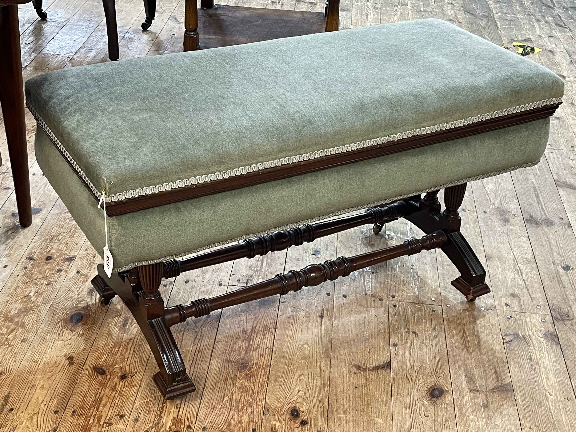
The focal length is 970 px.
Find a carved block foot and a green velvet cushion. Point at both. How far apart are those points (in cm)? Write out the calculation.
Carved block foot: at (174, 387), depth ≈ 181.5 cm
Green velvet cushion: at (276, 104), depth ≈ 167.4 cm
Difference across the image ≈ 54.7 cm
Depth difference = 181.5 - 167.4 = 14.1 cm
Distance = √(difference across the image² + depth difference²) = √(54.7² + 14.1²) = 56.5 cm
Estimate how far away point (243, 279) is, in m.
2.16
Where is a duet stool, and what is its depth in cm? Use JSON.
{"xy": [284, 156], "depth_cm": 163.4}
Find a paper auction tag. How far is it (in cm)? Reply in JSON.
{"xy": [106, 248], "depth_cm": 158.3}
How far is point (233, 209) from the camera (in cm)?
165.4
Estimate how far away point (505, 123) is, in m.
1.83
